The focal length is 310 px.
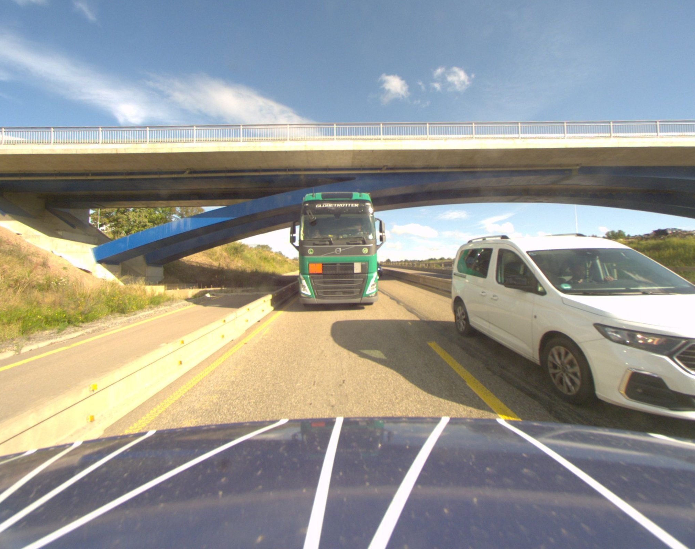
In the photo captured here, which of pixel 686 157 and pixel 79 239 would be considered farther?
pixel 79 239

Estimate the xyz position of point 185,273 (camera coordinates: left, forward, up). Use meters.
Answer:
(15.39, 29.25, 0.09)

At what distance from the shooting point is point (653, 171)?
19263 mm

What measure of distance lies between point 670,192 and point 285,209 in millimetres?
28789

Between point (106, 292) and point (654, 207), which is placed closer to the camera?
point (106, 292)

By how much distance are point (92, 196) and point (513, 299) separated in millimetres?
29186

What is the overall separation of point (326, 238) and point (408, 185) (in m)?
9.71

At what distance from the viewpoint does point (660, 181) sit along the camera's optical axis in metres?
19.8

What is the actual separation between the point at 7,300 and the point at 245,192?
55.9 ft

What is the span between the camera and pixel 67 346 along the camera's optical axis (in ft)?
21.5

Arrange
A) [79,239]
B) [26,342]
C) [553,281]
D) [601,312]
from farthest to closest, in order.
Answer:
1. [79,239]
2. [26,342]
3. [553,281]
4. [601,312]

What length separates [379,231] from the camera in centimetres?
1020

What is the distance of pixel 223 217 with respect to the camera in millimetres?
18346

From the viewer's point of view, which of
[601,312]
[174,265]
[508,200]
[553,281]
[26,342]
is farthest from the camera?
[174,265]

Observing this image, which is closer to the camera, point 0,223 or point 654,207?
point 0,223

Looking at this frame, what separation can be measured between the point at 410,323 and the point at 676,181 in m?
23.4

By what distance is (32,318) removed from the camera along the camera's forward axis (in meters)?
7.01

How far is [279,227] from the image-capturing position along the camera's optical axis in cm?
2426

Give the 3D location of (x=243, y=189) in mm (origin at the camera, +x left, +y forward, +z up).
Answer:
(6933, 20361, 5656)

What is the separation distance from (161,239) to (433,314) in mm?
17132

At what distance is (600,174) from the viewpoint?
755 inches

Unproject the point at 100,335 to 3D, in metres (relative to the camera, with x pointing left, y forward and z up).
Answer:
(5.87, 7.34, -1.44)

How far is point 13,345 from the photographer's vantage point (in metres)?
6.44
